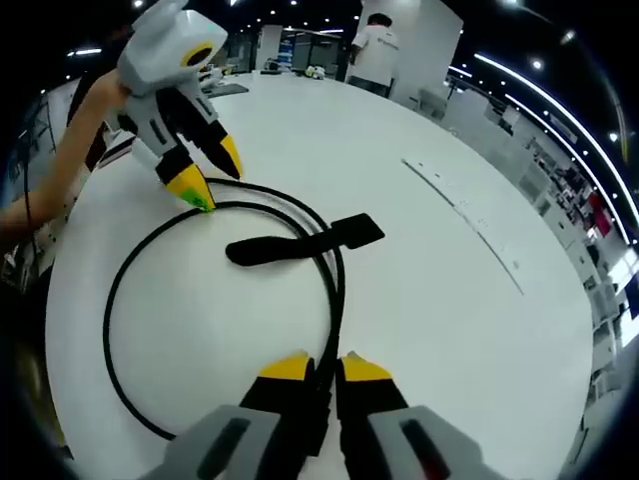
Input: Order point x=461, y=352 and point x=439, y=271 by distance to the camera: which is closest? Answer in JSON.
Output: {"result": "point x=461, y=352"}
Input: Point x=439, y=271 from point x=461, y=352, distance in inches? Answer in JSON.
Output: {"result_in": 3.2}
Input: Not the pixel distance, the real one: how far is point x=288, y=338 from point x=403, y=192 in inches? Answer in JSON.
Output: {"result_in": 9.0}
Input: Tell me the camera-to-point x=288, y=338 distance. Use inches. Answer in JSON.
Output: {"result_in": 5.0}
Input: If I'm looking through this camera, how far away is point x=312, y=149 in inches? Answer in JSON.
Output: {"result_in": 11.2}
